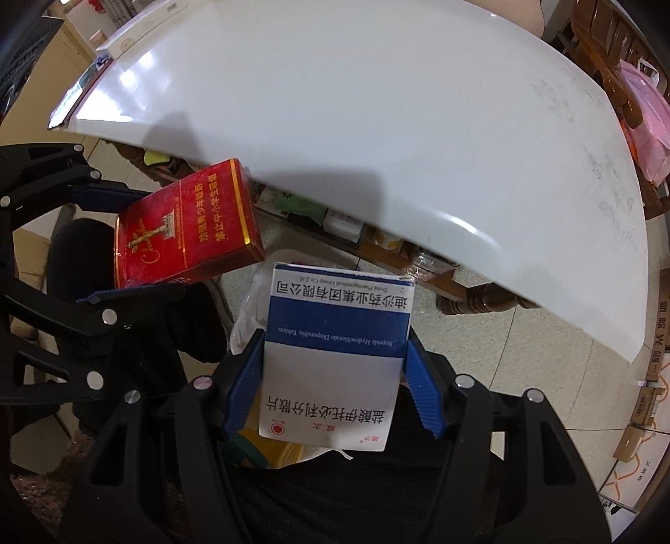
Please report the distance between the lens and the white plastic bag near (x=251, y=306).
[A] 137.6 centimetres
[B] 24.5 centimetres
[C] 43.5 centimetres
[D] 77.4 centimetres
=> C
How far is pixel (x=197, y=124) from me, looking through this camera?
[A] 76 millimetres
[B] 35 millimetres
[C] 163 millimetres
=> C
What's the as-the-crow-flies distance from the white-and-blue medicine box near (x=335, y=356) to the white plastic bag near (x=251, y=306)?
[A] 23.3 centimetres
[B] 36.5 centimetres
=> B
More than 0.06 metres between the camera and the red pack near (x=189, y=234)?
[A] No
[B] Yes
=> B
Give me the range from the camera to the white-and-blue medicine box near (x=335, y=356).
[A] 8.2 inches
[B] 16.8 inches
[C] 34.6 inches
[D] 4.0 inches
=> D
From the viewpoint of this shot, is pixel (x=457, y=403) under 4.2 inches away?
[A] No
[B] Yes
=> B
